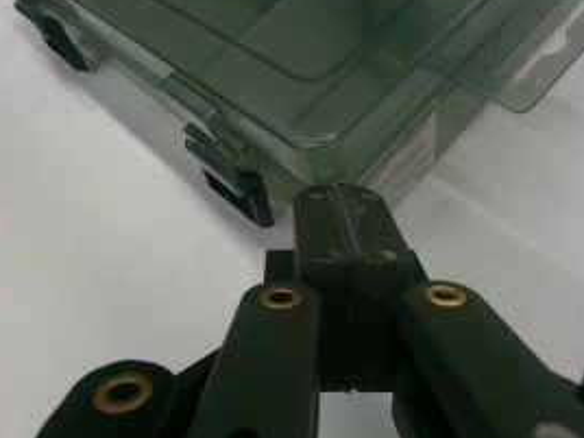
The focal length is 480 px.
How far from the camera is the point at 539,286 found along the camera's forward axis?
120 mm

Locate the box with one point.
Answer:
(330,62)

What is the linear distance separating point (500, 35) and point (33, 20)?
0.539 feet

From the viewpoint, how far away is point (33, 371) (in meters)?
0.15

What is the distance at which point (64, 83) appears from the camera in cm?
20.5

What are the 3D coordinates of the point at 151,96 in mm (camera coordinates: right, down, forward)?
(-53, -46, 182)

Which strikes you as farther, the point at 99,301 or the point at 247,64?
the point at 99,301

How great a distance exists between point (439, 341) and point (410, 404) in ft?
0.06

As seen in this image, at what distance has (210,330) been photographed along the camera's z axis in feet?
0.45

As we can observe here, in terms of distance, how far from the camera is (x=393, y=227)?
0.293ft

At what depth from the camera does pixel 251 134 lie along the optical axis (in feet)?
0.38

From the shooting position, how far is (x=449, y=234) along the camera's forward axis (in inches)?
5.21

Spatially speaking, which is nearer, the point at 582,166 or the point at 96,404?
the point at 96,404

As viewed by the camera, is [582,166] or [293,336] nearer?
[293,336]

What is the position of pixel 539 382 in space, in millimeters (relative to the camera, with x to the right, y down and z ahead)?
(30, 20, 55)

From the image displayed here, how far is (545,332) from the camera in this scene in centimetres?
11.5

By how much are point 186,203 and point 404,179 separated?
0.239ft

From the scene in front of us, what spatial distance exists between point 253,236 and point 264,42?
5.7 cm
